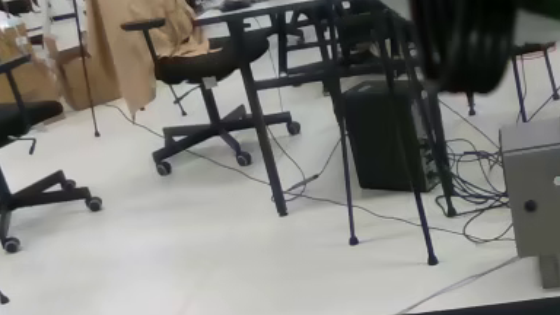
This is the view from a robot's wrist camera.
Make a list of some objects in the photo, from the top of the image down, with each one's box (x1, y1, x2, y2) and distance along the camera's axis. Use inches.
1. black office chair: [121, 19, 302, 176]; 143.8 in
2. cardboard box: [44, 36, 121, 111]; 209.2 in
3. black computer tower: [344, 80, 439, 192]; 119.9 in

